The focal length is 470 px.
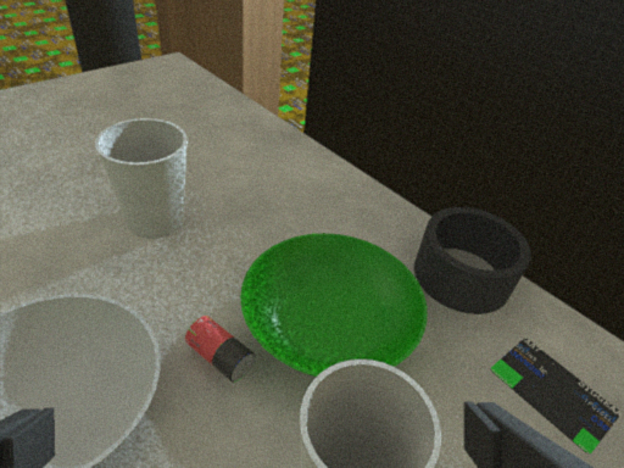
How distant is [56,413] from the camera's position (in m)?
0.320

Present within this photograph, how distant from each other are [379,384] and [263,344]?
111 mm

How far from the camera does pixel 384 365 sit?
248mm

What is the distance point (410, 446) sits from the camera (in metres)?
0.250

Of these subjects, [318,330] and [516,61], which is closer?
[318,330]

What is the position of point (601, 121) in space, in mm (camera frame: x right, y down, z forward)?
(399, -155, 652)

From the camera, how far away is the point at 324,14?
0.945m

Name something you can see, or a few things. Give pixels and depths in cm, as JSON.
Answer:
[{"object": "battery", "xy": [219, 347], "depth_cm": 34.6}, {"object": "card", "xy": [557, 395], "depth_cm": 37.0}, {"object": "cup", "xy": [146, 183], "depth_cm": 40.5}, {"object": "bowl", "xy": [333, 302], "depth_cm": 41.5}]

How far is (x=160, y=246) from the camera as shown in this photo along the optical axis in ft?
1.482

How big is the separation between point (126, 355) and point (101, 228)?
164 millimetres

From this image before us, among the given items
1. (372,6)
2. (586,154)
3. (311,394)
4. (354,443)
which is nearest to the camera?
(311,394)

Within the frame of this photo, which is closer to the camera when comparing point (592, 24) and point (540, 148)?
point (592, 24)

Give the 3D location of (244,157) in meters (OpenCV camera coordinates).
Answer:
(-0.083, -0.093, 0.577)

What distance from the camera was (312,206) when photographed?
0.519 metres

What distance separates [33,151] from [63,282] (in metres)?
0.221

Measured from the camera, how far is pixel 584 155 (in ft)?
2.253

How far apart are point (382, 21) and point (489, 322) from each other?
633 millimetres

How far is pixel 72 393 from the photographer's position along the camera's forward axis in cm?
33.2
